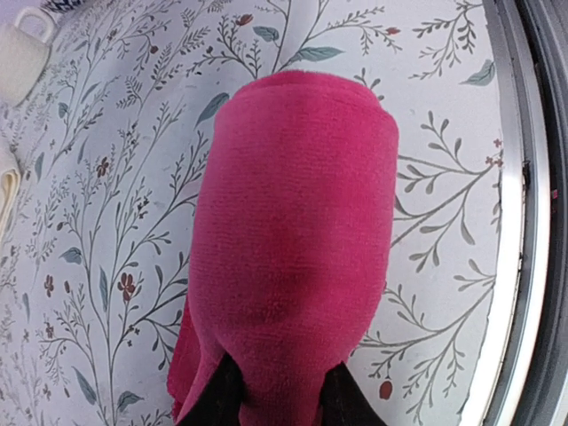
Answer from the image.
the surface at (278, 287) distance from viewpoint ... 7 cm
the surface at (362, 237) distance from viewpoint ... 7 cm
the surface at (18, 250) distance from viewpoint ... 21 cm
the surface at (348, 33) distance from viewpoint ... 15 cm
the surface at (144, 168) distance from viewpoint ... 17 cm
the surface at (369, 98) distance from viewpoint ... 8 cm
